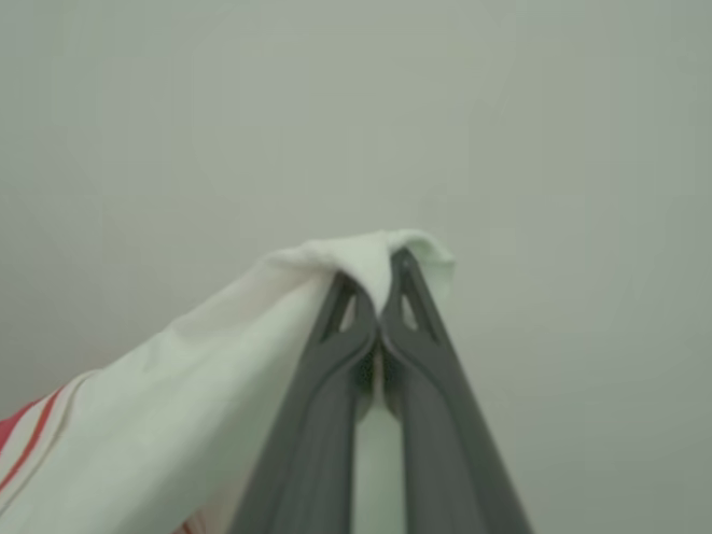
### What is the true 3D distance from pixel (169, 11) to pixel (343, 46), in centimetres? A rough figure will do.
13 cm

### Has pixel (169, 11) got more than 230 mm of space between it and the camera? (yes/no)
Yes

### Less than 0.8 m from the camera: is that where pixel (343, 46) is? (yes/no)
Yes

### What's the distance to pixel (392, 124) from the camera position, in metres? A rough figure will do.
0.35 m

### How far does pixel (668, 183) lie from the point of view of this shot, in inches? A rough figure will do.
12 in

